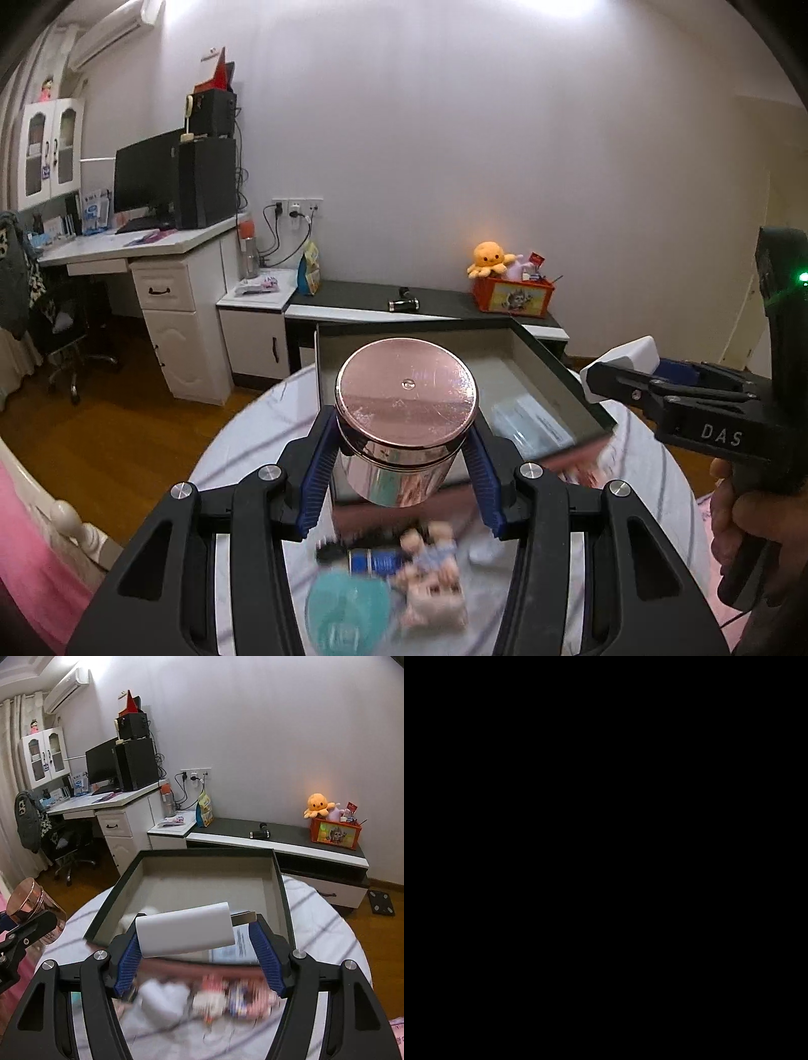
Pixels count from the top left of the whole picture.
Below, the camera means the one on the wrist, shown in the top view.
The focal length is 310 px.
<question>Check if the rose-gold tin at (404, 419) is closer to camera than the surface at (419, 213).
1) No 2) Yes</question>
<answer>2</answer>
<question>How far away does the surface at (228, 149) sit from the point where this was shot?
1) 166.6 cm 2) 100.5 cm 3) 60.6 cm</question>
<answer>2</answer>
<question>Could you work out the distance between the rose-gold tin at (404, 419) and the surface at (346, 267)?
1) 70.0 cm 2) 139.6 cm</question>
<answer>2</answer>
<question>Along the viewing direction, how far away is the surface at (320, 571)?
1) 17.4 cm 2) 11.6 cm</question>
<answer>1</answer>
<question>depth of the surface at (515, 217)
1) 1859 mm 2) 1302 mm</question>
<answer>2</answer>
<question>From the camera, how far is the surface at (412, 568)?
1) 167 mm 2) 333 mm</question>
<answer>1</answer>
